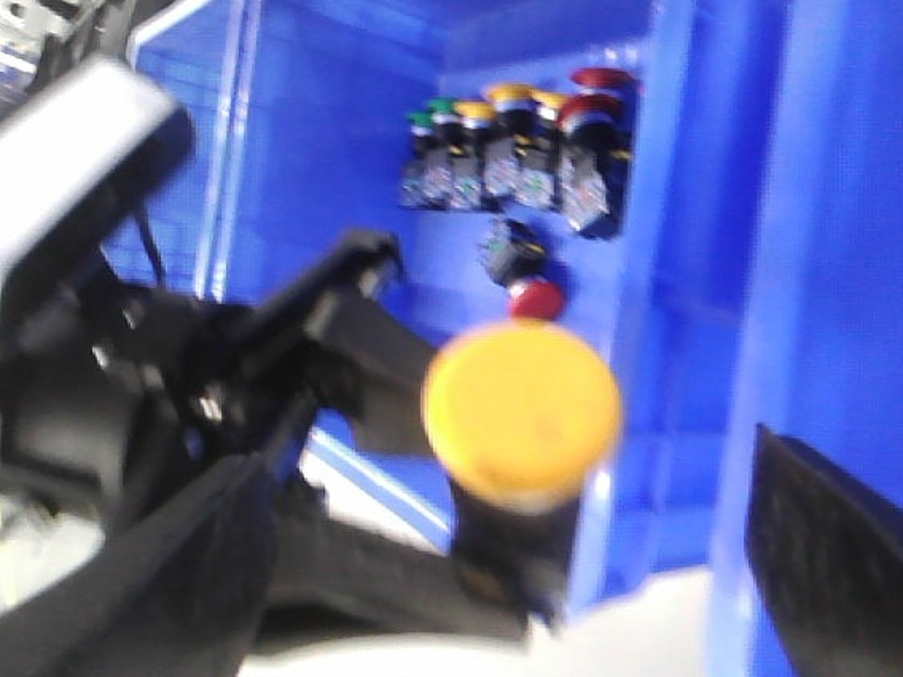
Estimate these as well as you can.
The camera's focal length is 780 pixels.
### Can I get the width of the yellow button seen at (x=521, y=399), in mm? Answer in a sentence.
The width across the yellow button seen at (x=521, y=399) works out to 38 mm.

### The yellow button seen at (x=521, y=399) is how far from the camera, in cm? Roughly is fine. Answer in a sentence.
The depth of the yellow button seen at (x=521, y=399) is 15 cm.

